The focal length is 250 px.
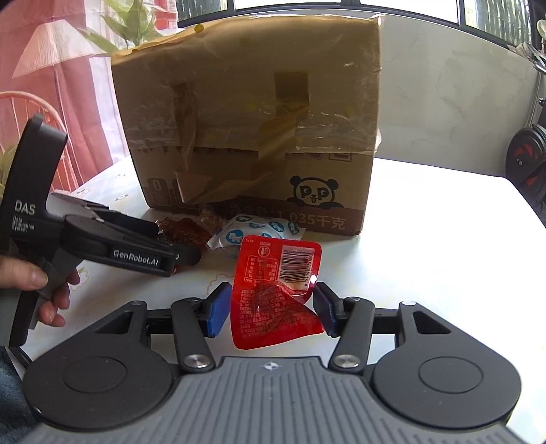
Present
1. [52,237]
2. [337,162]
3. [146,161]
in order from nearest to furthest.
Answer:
1. [52,237]
2. [337,162]
3. [146,161]

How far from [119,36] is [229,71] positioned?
610 millimetres

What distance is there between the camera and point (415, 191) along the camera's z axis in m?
0.329

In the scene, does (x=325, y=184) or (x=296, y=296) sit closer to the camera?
(x=296, y=296)

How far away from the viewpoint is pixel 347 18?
0.138m

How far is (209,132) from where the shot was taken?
229 millimetres

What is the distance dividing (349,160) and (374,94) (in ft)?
0.209

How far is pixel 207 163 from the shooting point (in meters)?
0.240

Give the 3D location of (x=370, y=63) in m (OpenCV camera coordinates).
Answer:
(0.076, -0.124, 0.155)

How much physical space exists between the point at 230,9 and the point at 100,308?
1701 millimetres

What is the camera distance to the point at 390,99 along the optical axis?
47.81 inches

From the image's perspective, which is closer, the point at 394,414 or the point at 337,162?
the point at 394,414

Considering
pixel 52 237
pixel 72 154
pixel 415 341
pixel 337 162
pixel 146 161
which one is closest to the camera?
pixel 415 341

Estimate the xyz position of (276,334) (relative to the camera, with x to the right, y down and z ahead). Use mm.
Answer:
(3, 57, 125)

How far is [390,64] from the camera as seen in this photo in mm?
1085

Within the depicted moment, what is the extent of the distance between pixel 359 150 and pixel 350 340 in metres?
0.177

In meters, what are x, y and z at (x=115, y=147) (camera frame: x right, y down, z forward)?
(-0.428, -0.214, 0.584)

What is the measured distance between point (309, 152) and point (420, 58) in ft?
4.624

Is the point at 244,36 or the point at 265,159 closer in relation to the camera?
the point at 244,36

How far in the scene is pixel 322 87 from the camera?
0.586ft

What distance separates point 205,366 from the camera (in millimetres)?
54

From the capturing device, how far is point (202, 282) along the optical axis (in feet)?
0.743

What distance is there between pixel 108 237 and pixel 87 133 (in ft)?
1.778
